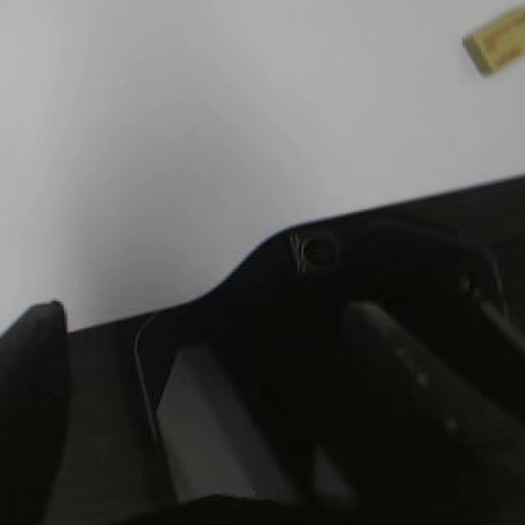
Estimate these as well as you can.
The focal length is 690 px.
how far is the hand from the yellow eraser at (508,37) at the finger tips
Answer in centimeters. Answer in a sentence.
The yellow eraser at (508,37) lies roughly 27.5 cm from the fingertips.
